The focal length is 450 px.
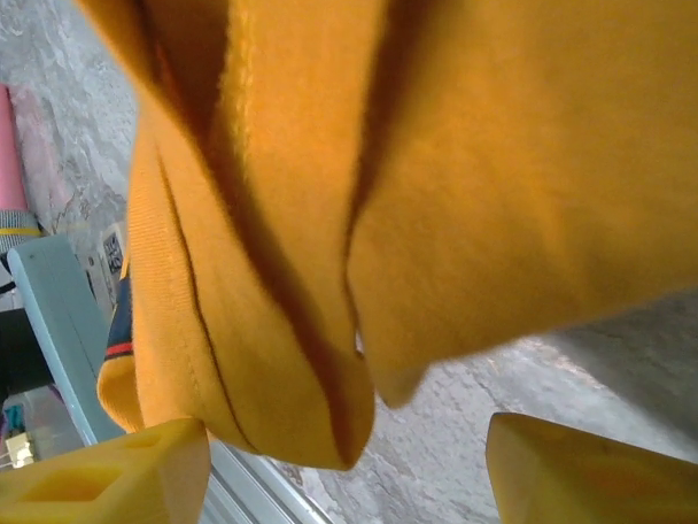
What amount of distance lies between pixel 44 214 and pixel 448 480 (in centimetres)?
44.5

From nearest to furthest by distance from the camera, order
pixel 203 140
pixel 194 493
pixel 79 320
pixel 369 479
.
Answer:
1. pixel 203 140
2. pixel 194 493
3. pixel 369 479
4. pixel 79 320

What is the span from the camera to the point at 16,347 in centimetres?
30.8

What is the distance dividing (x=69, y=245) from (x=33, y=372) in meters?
0.130

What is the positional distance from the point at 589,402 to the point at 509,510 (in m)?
0.041

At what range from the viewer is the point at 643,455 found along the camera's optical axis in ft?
0.232

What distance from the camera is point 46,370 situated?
1.055 ft

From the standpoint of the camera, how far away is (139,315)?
9.1 centimetres

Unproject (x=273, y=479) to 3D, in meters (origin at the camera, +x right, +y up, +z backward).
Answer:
(-0.036, -0.105, -0.214)

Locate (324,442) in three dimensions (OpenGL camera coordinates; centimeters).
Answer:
(-0.5, -3.7, -9.0)

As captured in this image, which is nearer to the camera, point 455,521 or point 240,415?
point 240,415

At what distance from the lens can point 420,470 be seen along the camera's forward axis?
150 millimetres

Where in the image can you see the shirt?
(457, 164)

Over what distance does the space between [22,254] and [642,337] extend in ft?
0.901

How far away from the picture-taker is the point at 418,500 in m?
0.152

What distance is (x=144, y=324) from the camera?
9.0 cm

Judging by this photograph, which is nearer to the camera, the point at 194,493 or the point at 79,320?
the point at 194,493

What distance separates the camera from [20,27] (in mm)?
389
